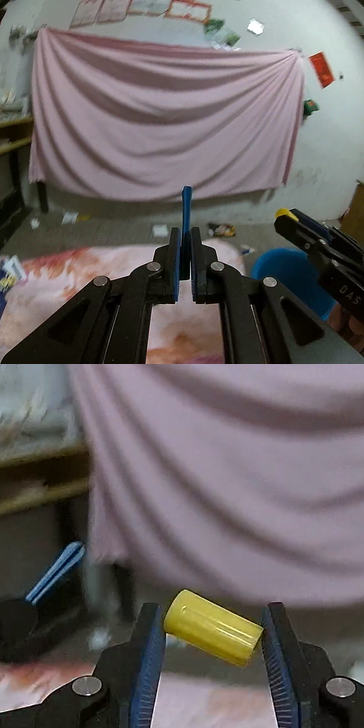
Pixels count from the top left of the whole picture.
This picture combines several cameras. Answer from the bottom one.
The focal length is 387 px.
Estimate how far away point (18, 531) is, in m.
1.39
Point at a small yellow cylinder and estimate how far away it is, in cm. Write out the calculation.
Pixel: (213, 635)
Endpoints: (202, 651), (223, 607)
Apparent span = sqrt((223 - 202)^2 + (651 - 607)^2) = 49 px
Physical span ≈ 1.5 cm
Distance = focal length * physical span / apparent span = 387 * 1.5 / 49 = 11.8 cm
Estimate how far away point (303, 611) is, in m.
1.15
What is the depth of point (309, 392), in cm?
92.4
